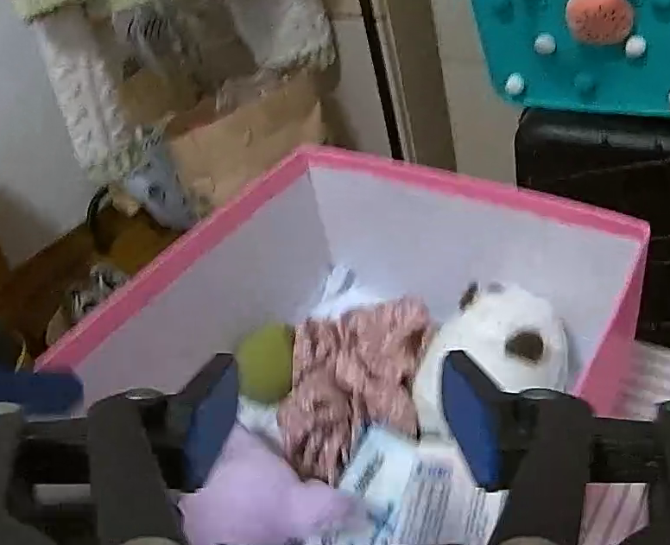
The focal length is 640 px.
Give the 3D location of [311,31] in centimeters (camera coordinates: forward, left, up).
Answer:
(123.5, 4.8, 48.3)

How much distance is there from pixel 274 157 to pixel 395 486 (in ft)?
3.30

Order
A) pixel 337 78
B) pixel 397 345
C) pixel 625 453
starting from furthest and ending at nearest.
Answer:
pixel 337 78
pixel 397 345
pixel 625 453

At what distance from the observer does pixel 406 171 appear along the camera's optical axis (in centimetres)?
32.1

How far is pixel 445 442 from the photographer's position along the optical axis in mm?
291

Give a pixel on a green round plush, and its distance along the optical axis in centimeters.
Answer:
(265, 356), 33.8 centimeters

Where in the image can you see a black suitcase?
(641, 205)

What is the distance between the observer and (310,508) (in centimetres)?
25.0

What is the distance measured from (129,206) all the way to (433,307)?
1358 millimetres

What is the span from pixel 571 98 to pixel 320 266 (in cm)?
52.9

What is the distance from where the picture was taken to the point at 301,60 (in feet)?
4.13

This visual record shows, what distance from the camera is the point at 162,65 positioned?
1510 millimetres

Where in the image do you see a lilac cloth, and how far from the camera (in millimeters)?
(261,498), 257 millimeters

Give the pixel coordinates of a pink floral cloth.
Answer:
[356, 377]

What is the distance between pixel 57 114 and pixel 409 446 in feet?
4.93

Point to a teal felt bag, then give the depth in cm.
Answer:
[597, 23], 65.4 cm

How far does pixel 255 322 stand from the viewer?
36.8 centimetres

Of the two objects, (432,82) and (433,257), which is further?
(432,82)

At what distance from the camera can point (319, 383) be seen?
0.31m

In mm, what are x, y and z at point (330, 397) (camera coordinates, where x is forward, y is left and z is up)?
(302, 2, -59)

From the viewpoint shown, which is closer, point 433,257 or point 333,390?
point 333,390

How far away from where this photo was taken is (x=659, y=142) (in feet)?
2.33
